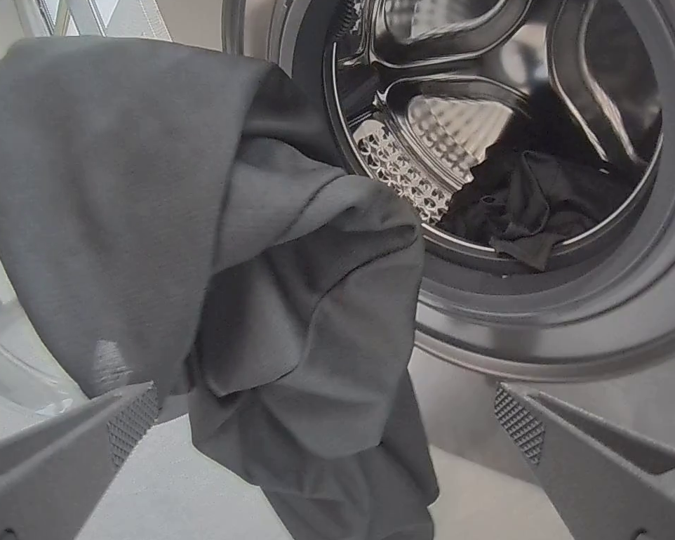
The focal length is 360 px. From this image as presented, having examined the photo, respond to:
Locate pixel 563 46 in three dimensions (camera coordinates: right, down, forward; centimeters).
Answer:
(27.8, -25.4, 34.3)

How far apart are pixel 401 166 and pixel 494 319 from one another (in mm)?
351

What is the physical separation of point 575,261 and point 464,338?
12.6 centimetres

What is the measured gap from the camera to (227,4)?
27.2 centimetres

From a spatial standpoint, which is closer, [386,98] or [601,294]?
[601,294]

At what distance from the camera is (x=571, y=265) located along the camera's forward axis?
27.6 cm

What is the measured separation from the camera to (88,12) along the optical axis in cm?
179.9

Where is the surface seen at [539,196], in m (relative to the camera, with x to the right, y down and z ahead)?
(0.198, -0.065, 0.326)

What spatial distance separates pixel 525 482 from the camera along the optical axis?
1.432 feet

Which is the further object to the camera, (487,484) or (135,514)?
(135,514)

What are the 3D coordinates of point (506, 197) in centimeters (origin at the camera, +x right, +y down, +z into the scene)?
(18.2, -7.3, 36.6)

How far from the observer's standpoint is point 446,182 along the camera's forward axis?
0.595 metres

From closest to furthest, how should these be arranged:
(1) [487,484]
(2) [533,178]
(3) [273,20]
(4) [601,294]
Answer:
1. (4) [601,294]
2. (3) [273,20]
3. (2) [533,178]
4. (1) [487,484]

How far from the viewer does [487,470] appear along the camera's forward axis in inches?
18.55

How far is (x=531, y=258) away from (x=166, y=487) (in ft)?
2.403

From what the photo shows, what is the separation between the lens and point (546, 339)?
281mm

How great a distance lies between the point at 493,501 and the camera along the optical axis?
0.437 m

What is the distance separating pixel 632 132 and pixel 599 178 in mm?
156

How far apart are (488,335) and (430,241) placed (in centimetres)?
11.3

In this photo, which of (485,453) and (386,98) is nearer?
(485,453)

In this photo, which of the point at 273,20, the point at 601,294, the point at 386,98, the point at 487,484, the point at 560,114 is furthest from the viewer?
the point at 386,98

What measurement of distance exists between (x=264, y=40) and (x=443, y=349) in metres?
0.348

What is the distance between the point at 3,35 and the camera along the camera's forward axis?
2.299 m
